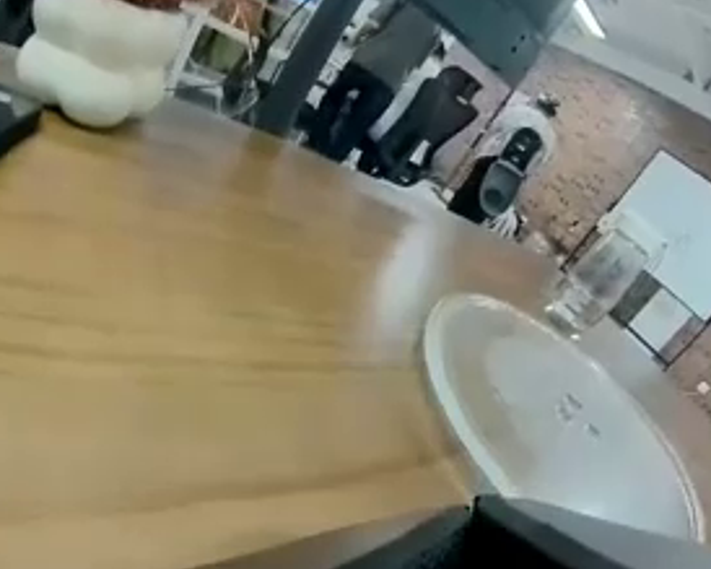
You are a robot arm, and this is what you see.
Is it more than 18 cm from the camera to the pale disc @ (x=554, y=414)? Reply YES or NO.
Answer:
YES.
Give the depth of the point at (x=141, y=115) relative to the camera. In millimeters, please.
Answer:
Approx. 284 mm.
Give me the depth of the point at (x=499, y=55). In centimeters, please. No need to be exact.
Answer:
Approx. 67 cm.
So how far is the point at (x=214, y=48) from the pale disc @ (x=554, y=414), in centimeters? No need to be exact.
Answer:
Approx. 346 cm.
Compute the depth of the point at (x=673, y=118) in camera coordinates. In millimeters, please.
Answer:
Approx. 2891 mm.
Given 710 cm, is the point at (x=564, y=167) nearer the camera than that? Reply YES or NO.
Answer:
YES.
